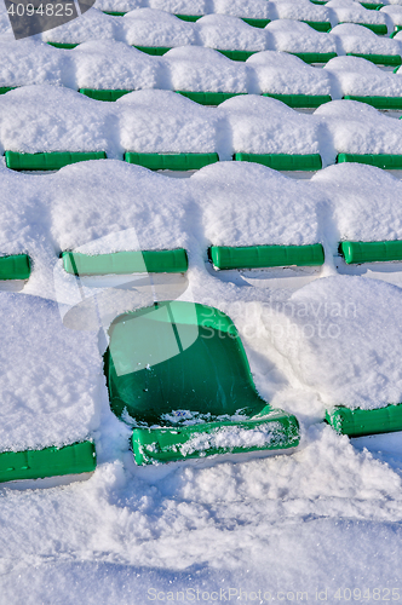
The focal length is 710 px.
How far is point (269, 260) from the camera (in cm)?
223.9
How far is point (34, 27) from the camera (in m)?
2.970
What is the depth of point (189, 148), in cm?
252.1
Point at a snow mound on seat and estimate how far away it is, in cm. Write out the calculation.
Location: (260, 209)
Opposite edges: (193, 192), (317, 220)
Size in pixels = √((317 − 193)² + (220 − 192)²) = 127 px
Actual size ≈ 41.5 cm
Depth = focal length × actual size / size in pixels = 710 × 41.5 / 127 = 232.0 cm
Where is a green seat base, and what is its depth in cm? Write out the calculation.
Location: (214, 438)
Opposite edges: (132, 447), (298, 428)
Size in pixels = √((298 − 132)² + (447 − 428)²) = 167 px
Actual size ≈ 41.7 cm
Depth = focal length × actual size / size in pixels = 710 × 41.7 / 167 = 177.3 cm
